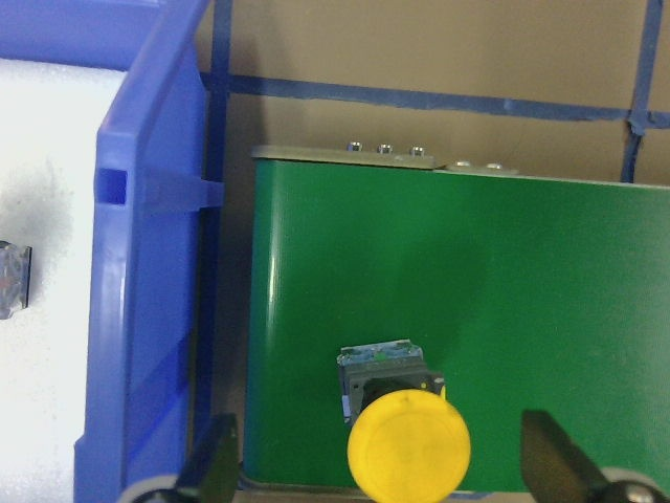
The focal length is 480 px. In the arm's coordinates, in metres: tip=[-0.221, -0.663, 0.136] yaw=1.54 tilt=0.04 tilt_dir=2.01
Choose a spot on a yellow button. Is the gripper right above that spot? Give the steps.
Yellow button: at (405, 438)
Where the gripper would land: (375, 427)
Gap right in the image: about 0.009 m
Gap up in the image: about -0.003 m
Image right, in the arm's axes = (cos(yaw), sin(yaw)) = (cos(1.54), sin(1.54)) = (0.031, 1.000)
Image up, in the arm's axes = (-sin(yaw), cos(yaw)) = (-1.000, 0.031)
Move = gap right * image right + gap up * image up = 0.009 * (0.031, 1.000) + (-0.003) * (-1.000, 0.031) = (0.003, 0.009) m
Goal = tip + move = (-0.221, -0.663) + (0.003, 0.009) = (-0.218, -0.654) m
Distance to move = sqrt(0.003^2 + 0.009^2) = 0.009 m
Lined up (within 0.02 m)? 0.009 < 0.02, so yes
